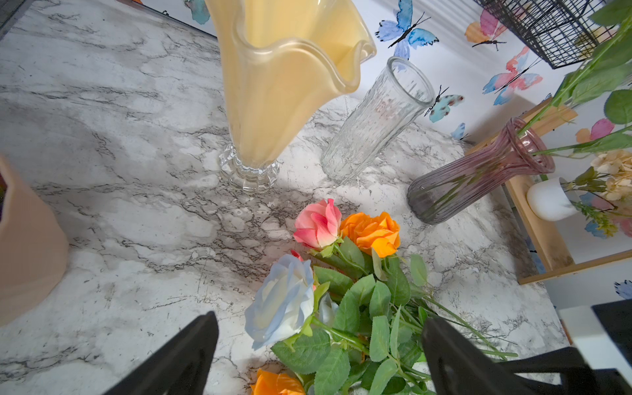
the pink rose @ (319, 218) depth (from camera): 0.261 m.
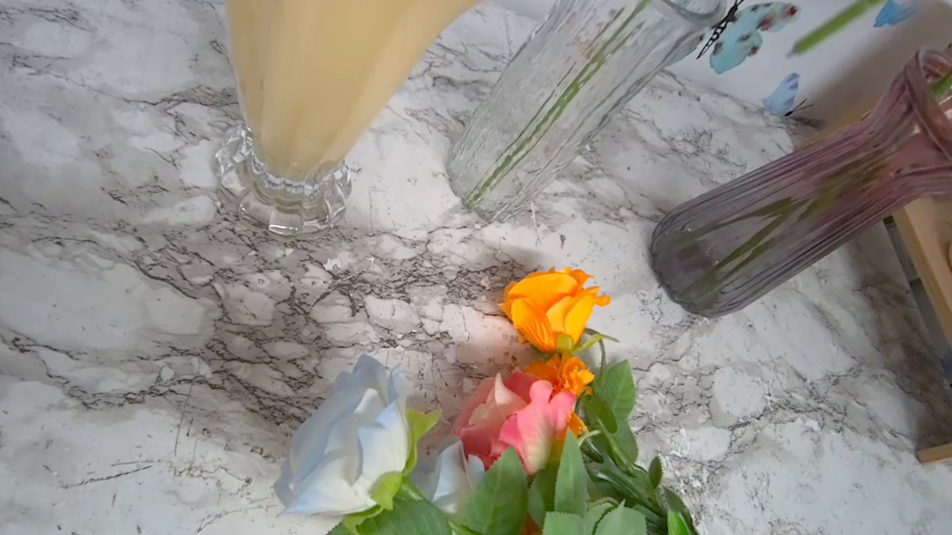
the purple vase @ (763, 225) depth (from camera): 0.384 m.
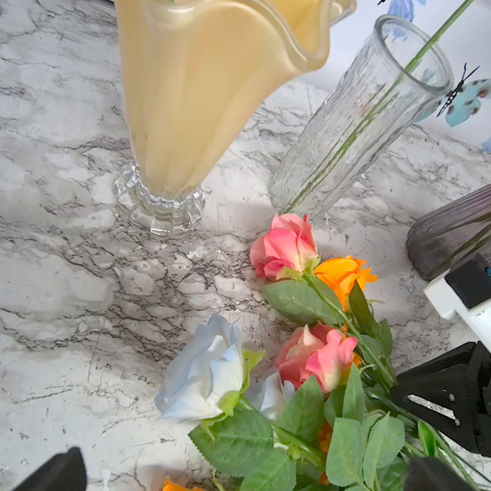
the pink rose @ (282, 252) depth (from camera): 0.308 m.
